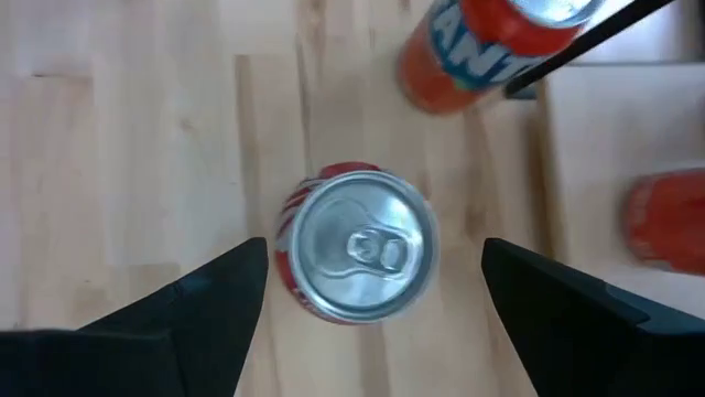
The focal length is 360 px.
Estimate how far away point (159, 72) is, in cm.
23.4
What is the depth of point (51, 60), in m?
0.223
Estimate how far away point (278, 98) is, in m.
0.248
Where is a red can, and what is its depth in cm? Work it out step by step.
Position in the image: (664, 203)
Edges: (664, 173), (664, 267)
Size in the image = 267 − 173 = 94 px
True size ≈ 5.8 cm
Distance from the camera = focal length × true size ÷ size in the image = 360 × 5.8 ÷ 94 = 22.2 cm
